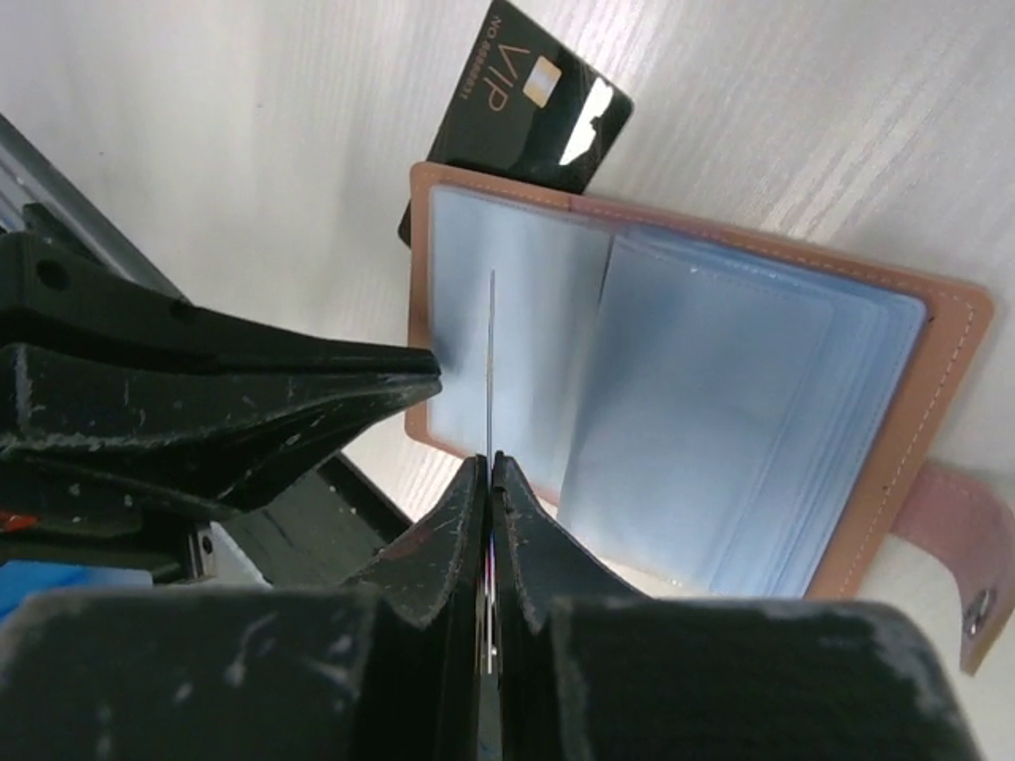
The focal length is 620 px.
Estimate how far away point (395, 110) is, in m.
0.208
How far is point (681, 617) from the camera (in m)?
0.033
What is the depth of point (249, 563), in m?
0.391
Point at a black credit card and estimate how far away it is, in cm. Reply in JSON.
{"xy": [533, 118], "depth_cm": 17.8}
